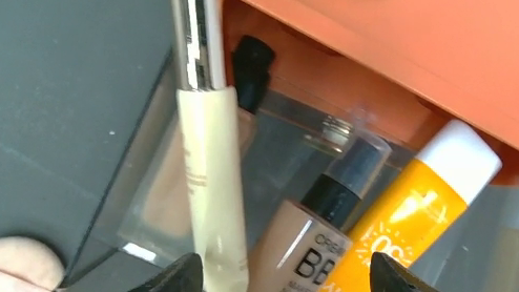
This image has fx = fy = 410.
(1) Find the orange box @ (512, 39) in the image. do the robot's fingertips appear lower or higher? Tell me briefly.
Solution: The robot's fingertips are lower in the image.
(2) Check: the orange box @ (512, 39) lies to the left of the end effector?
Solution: No.
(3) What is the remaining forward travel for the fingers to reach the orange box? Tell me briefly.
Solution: Around 2.3 inches to go.
